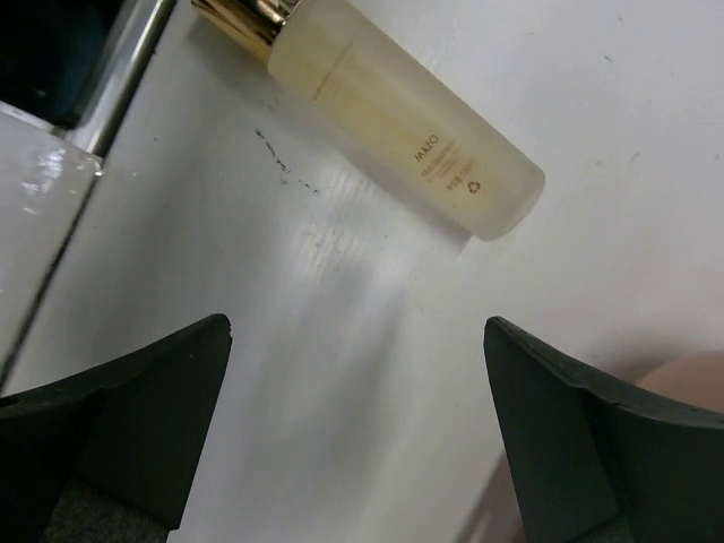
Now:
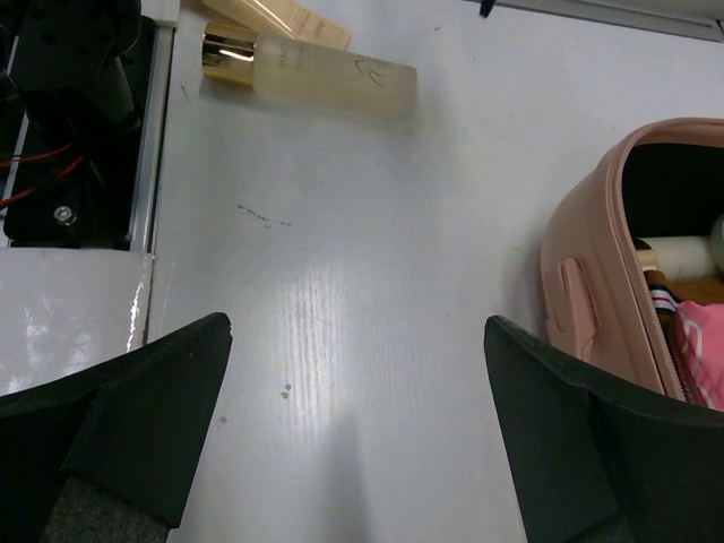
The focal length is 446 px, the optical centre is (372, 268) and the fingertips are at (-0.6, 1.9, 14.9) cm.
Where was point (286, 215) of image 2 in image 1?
[316, 178]
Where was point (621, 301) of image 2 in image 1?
out of view
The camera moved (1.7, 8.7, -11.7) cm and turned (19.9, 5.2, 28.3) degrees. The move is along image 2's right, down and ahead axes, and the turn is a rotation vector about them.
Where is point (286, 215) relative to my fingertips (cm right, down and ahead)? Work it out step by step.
Match in image 1: (316, 178)
Lens distortion: small
Without the rotation = (316, 178) rotated by (-19.9, -5.2, -28.3) degrees = (277, 377)
Parallax in y = 377 − 215 = 162 px
Pixels from centre = 377 − 268 = 109 px
Depth = (focal length × move down − pixels from centre × move ahead) ÷ parallax = (446 × 8.7 − 109 × (-11.7)) ÷ 162 = (3880.2 − (-1275.3)) ÷ 162 = 5155.5 ÷ 162 = 31.8 cm
Right of the camera = (x − centre x) × depth ÷ focal length = (286 − 372) × 31.8 ÷ 446 = -6.1 cm
Down from the camera = (y − centre y) × depth ÷ focal length = (215 − 268) × 31.8 ÷ 446 = -3.8 cm
Offset = (right, down, depth) − fingertips = (-6.1, -3.8, 31.8) − (-0.6, 1.9, 14.9) = (-5.5, -5.7, 16.9) cm
Between the fingers? no
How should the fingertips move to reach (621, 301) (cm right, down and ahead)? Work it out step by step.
Match in image 1: out of view, so can't triangulate
Depth ≈ 23.4 cm
Right of the camera ≈ 13.2 cm
Down from the camera ≈ 1.8 cm
Offset = (right, down, depth) − fingertips = (13.2, 1.8, 23.4) − (-0.6, 1.9, 14.9) = (13.8, -0.1, 8.5) cm
Between the fingers? no
